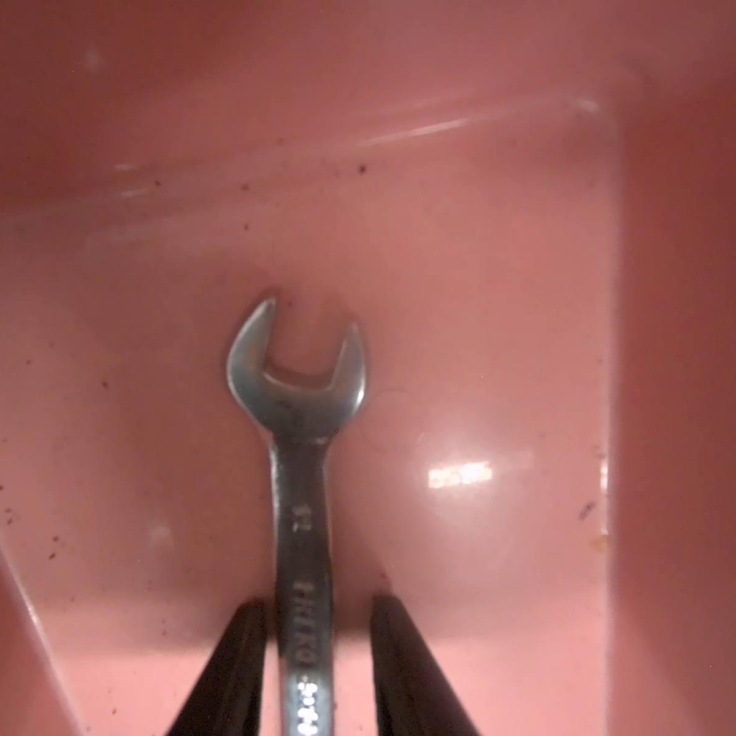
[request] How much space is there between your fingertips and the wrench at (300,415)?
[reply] 1.8 inches.
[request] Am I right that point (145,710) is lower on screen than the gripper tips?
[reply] Yes.
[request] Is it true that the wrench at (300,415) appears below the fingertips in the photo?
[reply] No.
